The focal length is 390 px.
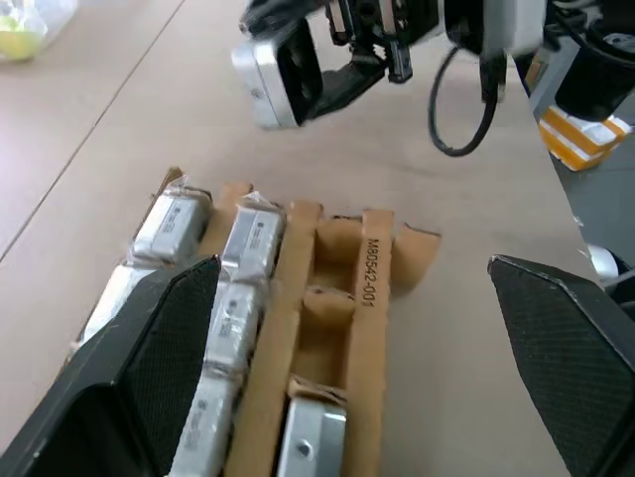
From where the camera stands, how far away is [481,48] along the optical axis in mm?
186

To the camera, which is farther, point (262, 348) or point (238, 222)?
point (238, 222)

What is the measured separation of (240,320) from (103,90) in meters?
0.280

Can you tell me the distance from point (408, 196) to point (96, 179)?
221mm

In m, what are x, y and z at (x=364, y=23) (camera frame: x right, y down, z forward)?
(0.025, -0.115, 0.205)

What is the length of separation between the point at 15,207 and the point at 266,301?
0.636 feet

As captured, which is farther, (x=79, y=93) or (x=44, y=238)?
(x=79, y=93)

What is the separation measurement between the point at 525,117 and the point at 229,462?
1.178 ft

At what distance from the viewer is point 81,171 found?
0.276 m

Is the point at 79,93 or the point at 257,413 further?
the point at 79,93

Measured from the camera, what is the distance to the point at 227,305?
17.6 centimetres

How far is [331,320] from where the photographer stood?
0.202m

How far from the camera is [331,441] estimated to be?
15.0cm

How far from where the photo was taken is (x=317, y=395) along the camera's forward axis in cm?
16.0

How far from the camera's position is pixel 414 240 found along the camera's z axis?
0.708 feet

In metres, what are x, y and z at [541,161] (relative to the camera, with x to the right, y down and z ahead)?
(0.184, -0.065, 0.318)

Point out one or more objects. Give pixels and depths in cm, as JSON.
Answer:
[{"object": "cardboard divider tray", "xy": [341, 299], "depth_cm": 19.1}, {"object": "cameras", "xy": [248, 238], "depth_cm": 20.1}]

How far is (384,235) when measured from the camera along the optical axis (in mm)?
222
